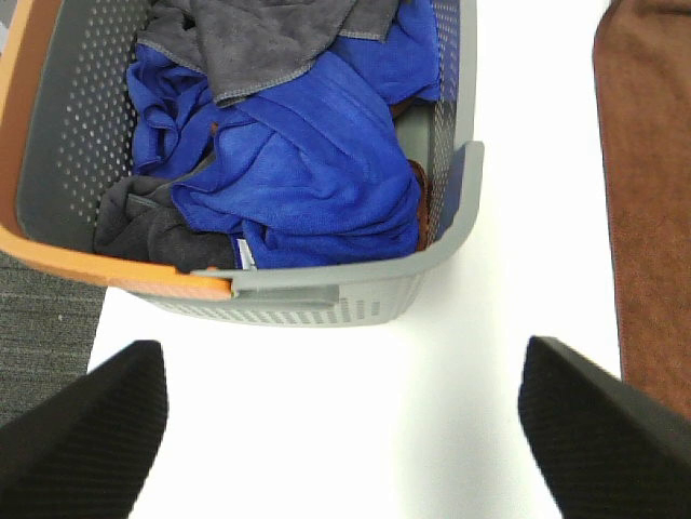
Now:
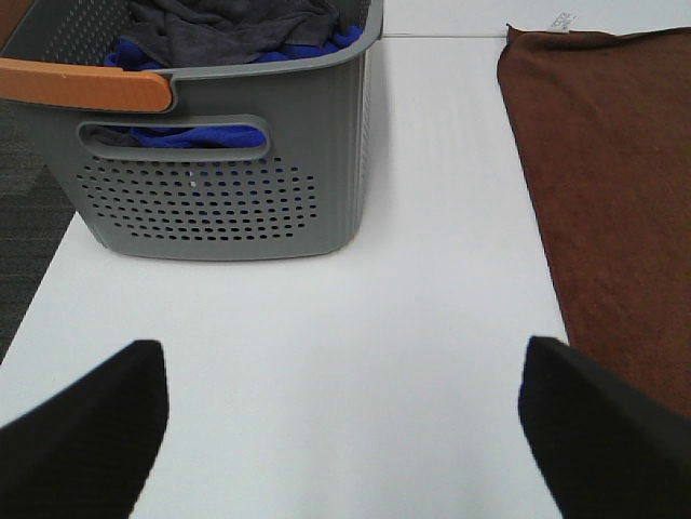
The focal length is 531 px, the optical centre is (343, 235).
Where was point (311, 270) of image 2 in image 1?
[368, 340]
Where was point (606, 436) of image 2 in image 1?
on the gripper
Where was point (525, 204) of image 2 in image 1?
[603, 263]
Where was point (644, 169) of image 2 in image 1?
out of view
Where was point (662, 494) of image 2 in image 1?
on the gripper
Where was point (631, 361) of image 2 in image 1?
hidden
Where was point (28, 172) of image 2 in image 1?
hidden
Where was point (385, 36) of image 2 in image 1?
out of view
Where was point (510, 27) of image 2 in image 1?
out of view
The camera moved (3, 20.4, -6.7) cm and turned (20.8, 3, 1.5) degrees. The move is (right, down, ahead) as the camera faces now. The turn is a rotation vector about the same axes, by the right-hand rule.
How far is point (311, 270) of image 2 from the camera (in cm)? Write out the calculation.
Match in image 1: (368, 340)
Lens distortion: small
Without the rotation = (368, 340) rotated by (-20.8, -3, -1.5) degrees = (348, 566)
Disparity in y = 566 - 270 = 296 px
Pixels from centre = 566 - 235 = 331 px
Depth = (focal length * move down - pixels from centre * move ahead) / disparity = (531 * 20.4 - 331 * (-6.7)) / 296 = (10832.4 - (-2217.7)) / 296 = 13050.1 / 296 = 44.1 cm
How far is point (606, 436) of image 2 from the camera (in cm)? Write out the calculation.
Match in image 1: it moves with the camera, so can't triangulate
Estimated depth ~ 8.8 cm
